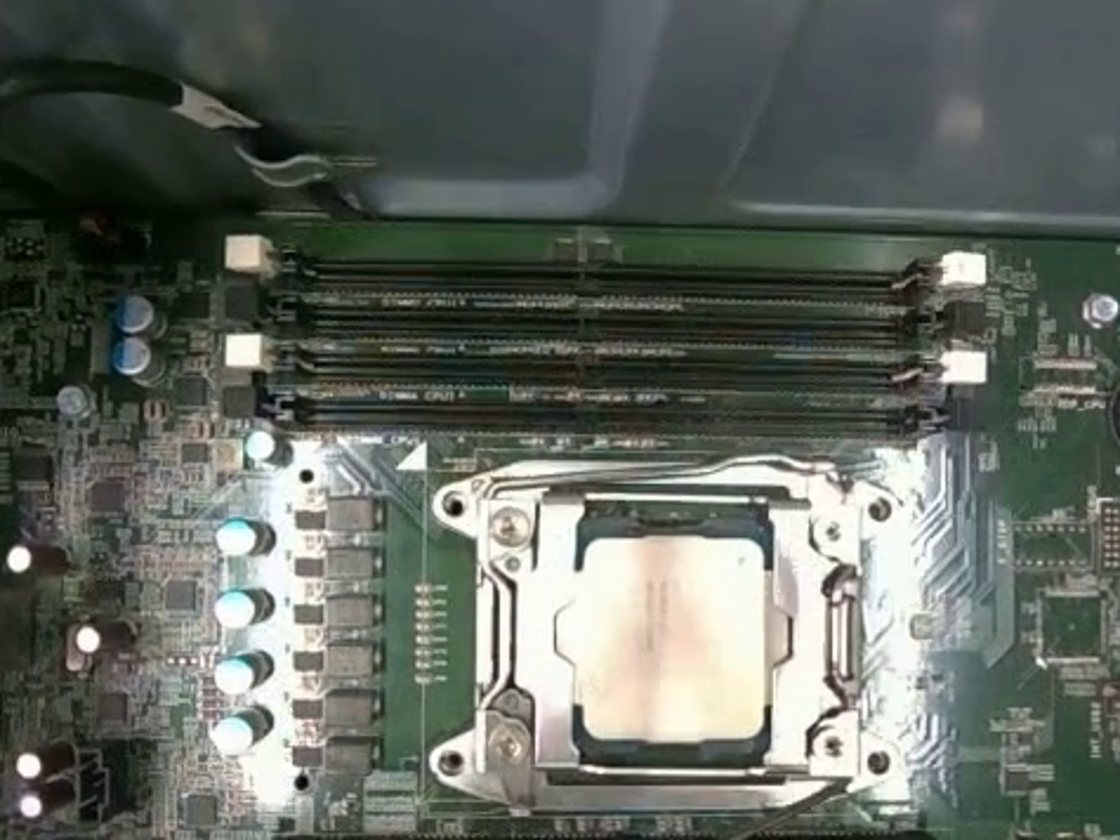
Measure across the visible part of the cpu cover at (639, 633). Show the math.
Real size ≈ 8.3 cm
Edges: (477, 633), (861, 633)
Apparent size = 861 − 477 = 384 px
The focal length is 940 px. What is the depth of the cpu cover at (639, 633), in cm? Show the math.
Depth = focal length × real size ÷ apparent size = 940 × 8.3 ÷ 384 = 20.3 cm
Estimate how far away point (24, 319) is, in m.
0.201
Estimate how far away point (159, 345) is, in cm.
20.2
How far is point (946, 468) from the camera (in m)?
0.210
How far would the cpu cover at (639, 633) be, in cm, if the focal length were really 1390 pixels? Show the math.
Depth = focal length × real size ÷ apparent size = 1390 × 8.3 ÷ 384 = 30.0 cm
